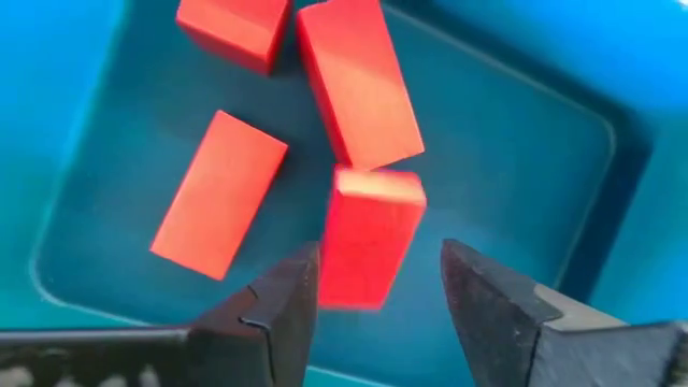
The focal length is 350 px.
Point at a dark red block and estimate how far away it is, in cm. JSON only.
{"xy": [370, 237], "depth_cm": 11.9}
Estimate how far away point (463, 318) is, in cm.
8.8
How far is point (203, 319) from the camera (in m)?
0.062
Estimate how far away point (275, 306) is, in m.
0.066
